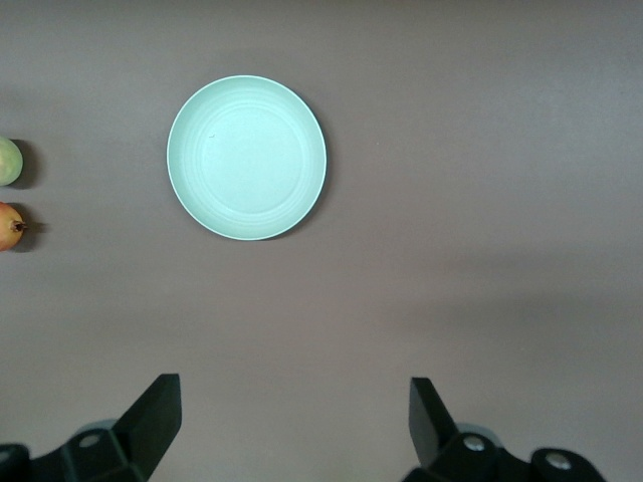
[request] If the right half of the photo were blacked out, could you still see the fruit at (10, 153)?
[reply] Yes.
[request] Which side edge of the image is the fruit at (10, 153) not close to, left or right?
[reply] Right.
